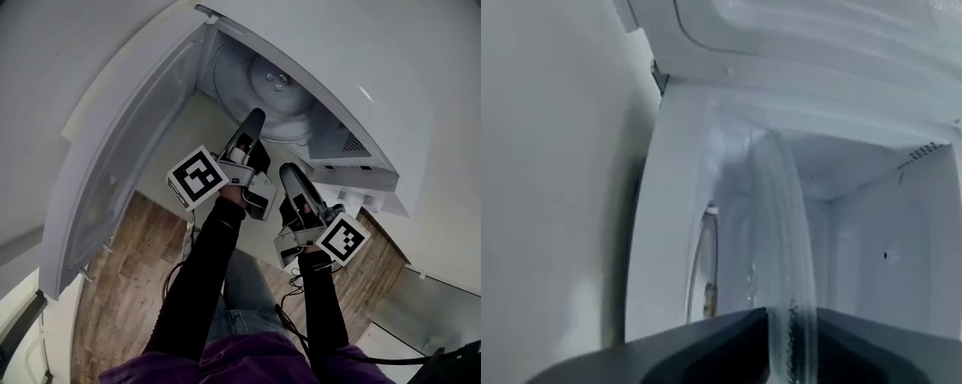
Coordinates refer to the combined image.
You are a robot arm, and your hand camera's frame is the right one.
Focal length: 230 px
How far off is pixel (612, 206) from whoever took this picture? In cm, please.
12.9 centimeters

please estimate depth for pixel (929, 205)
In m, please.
0.124 meters

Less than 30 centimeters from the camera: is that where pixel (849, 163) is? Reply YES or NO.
YES

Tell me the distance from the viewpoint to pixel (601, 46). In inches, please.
3.8 inches

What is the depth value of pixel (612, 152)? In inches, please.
4.9 inches

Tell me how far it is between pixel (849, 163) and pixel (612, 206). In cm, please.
21.2 centimeters

